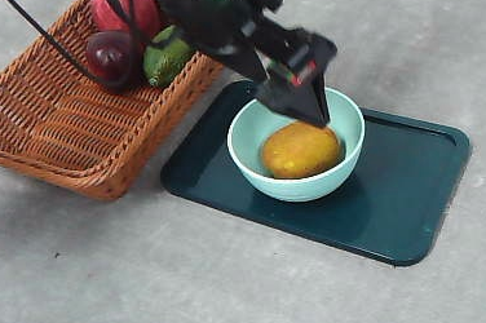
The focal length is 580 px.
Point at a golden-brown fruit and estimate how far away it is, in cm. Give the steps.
Location: (303, 151)
Opposite edges: (260, 150), (343, 150)
Span in pixels = 343 - 260 = 83 px
Real span ≈ 7.4 cm
Depth = focal length * real span / span in pixels = 580 * 7.4 / 83 = 51.7 cm
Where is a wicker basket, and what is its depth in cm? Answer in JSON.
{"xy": [51, 111], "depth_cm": 63.0}
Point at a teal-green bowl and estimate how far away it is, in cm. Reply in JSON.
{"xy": [250, 159], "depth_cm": 51.8}
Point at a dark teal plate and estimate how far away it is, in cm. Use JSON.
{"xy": [400, 195], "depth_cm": 52.2}
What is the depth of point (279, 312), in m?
0.469
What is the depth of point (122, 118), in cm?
61.3
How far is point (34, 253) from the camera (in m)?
0.530
